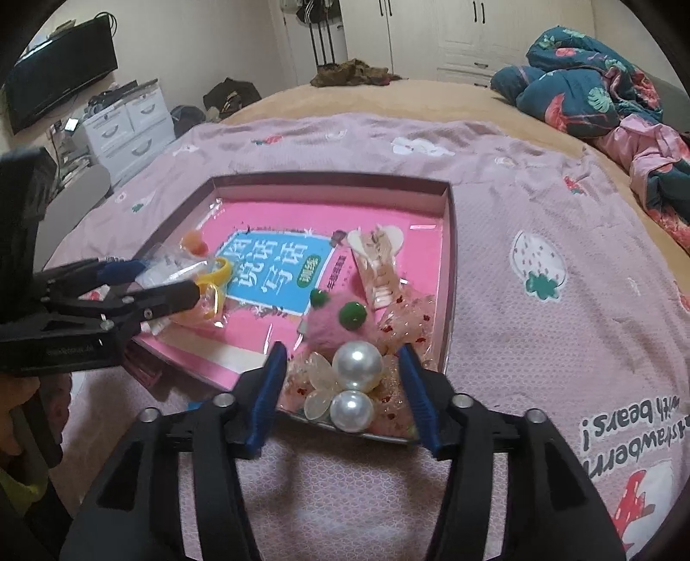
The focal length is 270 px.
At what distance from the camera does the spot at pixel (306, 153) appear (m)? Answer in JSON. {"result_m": 0.370}
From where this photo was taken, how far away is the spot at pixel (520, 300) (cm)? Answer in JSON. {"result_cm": 16.8}
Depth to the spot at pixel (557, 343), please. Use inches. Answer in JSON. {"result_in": 5.6}
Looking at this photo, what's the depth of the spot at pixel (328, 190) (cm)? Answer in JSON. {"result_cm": 27.7}
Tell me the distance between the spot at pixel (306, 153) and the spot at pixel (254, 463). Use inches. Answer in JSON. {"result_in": 15.5}
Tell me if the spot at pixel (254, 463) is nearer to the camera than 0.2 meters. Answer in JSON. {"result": true}
